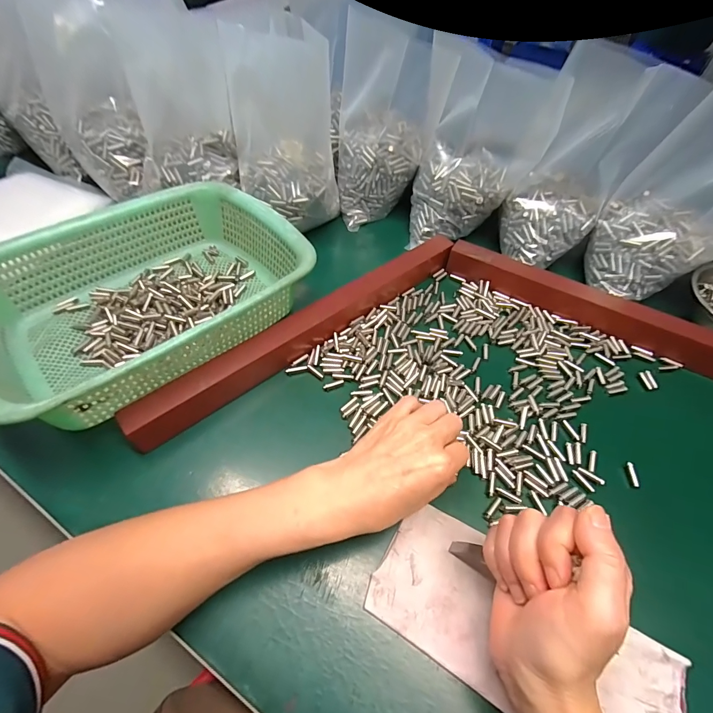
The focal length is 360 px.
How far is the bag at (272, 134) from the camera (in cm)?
43.4
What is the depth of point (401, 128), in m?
0.42
